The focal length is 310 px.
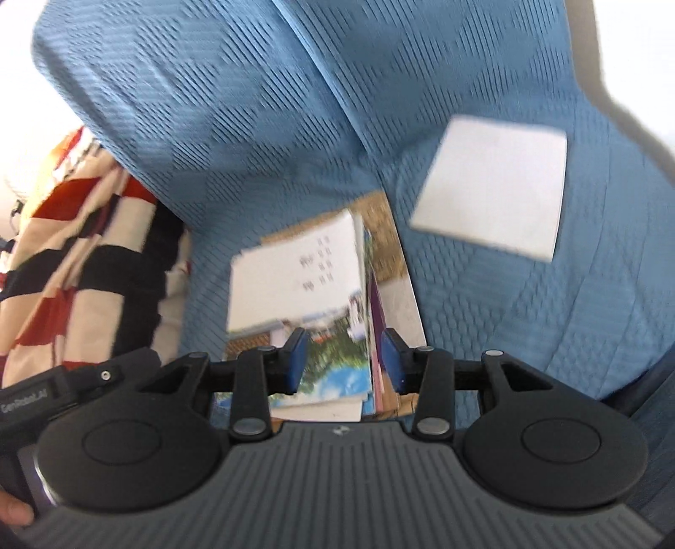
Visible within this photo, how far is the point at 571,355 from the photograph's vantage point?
0.212 m

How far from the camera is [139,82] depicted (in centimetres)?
31.2

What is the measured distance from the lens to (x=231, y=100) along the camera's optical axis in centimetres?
36.4

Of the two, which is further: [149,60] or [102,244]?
[102,244]

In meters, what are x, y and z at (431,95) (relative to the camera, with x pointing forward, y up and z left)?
(0.363, 0.221, -0.120)

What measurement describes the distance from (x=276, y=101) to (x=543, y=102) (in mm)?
381

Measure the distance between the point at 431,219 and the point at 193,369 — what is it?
12.38 inches

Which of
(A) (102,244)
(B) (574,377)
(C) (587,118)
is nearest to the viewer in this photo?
(B) (574,377)

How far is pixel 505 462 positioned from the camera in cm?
4.2

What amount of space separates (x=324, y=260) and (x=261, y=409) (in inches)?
10.72

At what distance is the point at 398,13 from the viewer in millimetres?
264

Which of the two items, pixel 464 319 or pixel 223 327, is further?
pixel 223 327

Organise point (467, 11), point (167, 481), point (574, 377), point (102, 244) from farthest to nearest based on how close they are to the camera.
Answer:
1. point (102, 244)
2. point (467, 11)
3. point (574, 377)
4. point (167, 481)

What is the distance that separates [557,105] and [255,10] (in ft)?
1.373

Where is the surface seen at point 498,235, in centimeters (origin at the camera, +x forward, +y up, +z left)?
(29.8, 2.7, -16.5)

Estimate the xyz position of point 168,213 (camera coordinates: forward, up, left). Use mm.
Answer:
(525, 90, 332)

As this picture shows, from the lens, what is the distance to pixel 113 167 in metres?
0.481

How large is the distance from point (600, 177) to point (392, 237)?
27.2 centimetres

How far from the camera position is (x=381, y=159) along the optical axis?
1.353ft

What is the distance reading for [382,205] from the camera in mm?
378

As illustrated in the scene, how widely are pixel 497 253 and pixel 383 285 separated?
125 mm

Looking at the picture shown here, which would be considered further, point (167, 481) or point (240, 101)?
point (240, 101)

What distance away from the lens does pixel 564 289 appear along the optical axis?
24.1 cm
